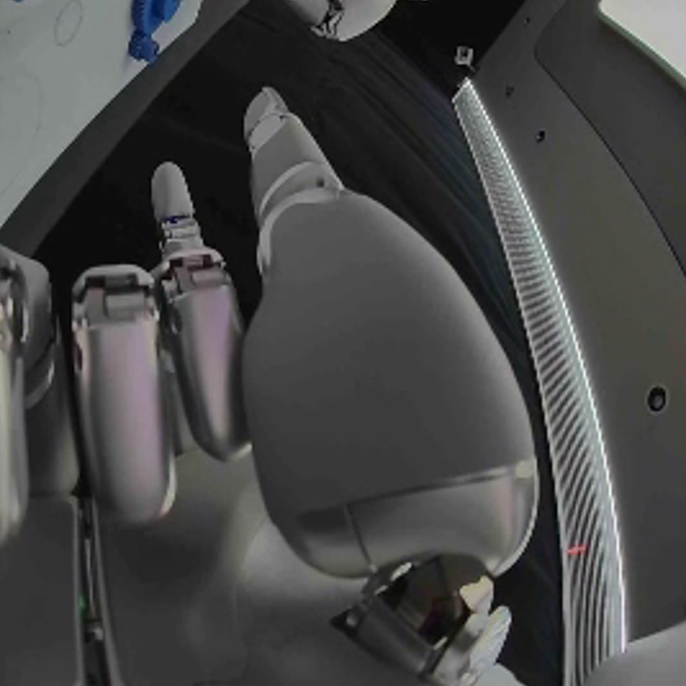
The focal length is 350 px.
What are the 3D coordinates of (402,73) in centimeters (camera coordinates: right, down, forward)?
(50.9, -156.0, 222.9)

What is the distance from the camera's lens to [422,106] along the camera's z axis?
2.164m

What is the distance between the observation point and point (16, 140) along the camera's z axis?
113 mm

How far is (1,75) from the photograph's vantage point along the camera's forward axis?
3.10 inches

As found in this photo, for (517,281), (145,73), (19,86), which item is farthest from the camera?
(517,281)

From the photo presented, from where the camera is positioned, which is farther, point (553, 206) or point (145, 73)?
point (553, 206)

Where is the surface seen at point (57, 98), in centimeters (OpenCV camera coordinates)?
(-16.8, -10.9, 13.3)

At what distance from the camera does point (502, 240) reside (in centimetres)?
200.5

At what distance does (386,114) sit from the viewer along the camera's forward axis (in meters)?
1.660

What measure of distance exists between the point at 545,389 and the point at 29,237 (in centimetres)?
171.3

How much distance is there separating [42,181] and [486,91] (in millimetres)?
3395

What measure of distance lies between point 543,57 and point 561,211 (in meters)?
1.166

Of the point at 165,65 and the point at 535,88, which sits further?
the point at 535,88

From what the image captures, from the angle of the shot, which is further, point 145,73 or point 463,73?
point 463,73

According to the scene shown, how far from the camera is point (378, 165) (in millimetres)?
1369

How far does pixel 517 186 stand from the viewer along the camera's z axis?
220.4cm

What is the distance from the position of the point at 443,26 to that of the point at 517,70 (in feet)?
2.465

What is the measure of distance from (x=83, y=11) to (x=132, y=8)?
2.60 inches

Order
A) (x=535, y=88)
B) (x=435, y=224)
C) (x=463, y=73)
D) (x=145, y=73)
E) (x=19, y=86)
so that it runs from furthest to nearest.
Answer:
(x=463, y=73), (x=535, y=88), (x=435, y=224), (x=145, y=73), (x=19, y=86)

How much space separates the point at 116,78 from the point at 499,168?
270.5 cm

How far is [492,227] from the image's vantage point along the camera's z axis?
6.732ft

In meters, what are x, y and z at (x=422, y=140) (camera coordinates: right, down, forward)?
(0.498, -0.914, 1.853)

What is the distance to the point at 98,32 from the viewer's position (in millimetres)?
137
